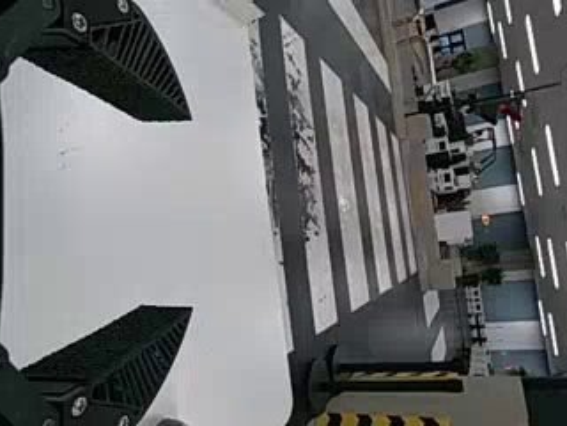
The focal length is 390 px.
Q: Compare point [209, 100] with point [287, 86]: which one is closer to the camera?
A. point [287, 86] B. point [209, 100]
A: B. point [209, 100]
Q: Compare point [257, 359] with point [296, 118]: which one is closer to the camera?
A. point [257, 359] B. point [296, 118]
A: A. point [257, 359]
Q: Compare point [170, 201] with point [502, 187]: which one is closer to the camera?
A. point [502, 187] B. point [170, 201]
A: B. point [170, 201]
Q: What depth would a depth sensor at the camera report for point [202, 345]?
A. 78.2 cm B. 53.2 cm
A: B. 53.2 cm
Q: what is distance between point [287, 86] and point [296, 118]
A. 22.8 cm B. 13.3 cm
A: A. 22.8 cm
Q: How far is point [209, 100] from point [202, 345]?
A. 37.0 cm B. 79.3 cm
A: A. 37.0 cm
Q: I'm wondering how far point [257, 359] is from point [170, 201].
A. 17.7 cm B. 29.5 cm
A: B. 29.5 cm
